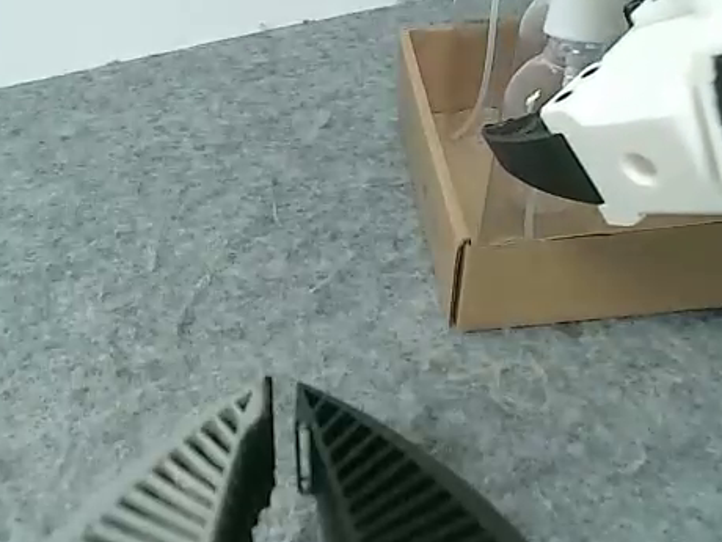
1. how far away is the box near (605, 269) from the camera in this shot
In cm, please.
29.4 cm
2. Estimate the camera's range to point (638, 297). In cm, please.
30.7 cm
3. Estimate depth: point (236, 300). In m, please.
0.338 m
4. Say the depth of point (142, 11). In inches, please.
20.2 in
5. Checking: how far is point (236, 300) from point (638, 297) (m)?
0.181 m
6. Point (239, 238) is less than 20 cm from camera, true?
no
